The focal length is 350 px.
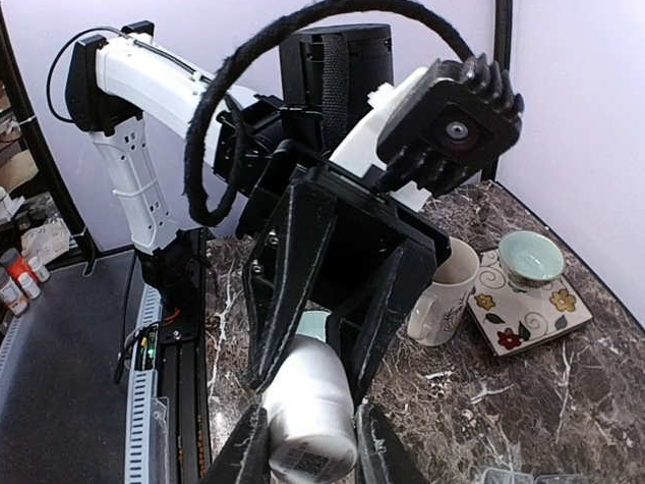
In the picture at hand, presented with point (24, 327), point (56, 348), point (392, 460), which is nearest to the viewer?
point (392, 460)

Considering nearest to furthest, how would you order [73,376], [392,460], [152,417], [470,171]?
[392,460] < [470,171] < [152,417] < [73,376]

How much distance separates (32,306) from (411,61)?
98.8cm

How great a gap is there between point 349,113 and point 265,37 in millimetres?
100

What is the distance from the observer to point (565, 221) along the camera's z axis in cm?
61.8

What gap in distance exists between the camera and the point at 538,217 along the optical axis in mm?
698

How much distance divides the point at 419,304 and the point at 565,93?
1.755ft

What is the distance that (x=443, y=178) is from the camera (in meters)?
0.124

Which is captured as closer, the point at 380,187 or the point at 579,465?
the point at 380,187

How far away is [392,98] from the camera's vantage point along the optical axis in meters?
0.134

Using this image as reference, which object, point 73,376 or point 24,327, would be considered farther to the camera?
point 24,327

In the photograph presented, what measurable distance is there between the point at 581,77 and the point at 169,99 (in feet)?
2.218

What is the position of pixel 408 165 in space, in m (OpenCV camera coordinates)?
(0.032, -0.028, 0.124)

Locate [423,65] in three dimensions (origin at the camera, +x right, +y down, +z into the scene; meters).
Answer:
(0.215, -0.369, 0.651)

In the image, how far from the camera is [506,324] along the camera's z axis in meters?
0.473

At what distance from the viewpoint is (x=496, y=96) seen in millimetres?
89

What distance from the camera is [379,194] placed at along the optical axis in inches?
6.51

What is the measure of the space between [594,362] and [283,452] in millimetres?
547

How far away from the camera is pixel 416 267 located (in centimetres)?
14.5

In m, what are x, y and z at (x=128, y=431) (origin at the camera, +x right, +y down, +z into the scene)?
(-0.270, 0.267, 0.388)

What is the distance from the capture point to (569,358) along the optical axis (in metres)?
0.415

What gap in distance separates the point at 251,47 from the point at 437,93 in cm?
5.9

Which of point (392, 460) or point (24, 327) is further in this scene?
point (24, 327)
